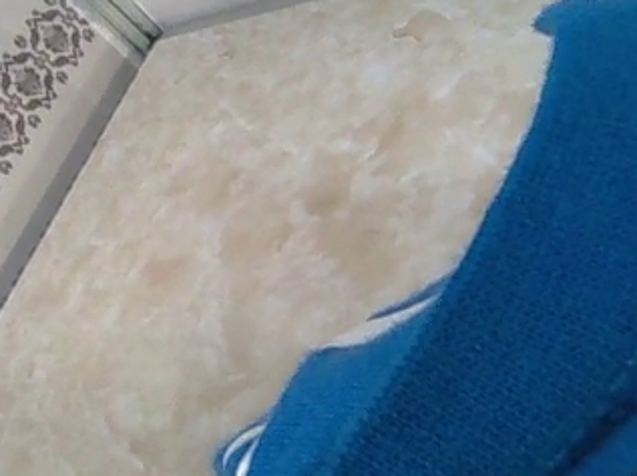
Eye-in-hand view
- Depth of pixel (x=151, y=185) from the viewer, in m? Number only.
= 0.678
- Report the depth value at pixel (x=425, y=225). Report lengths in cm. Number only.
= 45.8
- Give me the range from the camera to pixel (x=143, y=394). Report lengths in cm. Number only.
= 52.6
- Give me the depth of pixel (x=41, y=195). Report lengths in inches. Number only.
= 32.6
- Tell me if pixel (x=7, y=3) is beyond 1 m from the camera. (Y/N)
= N.
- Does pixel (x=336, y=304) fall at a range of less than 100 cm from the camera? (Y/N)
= Y.
